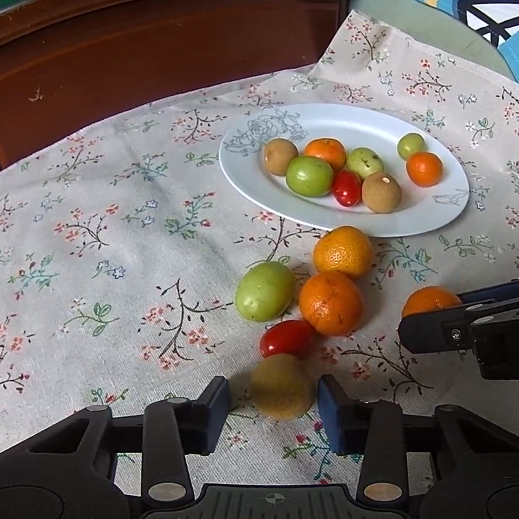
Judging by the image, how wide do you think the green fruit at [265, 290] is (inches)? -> 1.1in.
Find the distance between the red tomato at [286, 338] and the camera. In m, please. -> 0.171m.
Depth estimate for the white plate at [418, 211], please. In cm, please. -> 23.9cm.
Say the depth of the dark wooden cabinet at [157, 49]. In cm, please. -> 29.8cm.
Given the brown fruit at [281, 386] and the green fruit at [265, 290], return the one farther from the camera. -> The green fruit.
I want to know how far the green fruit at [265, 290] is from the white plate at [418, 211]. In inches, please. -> 5.2in.
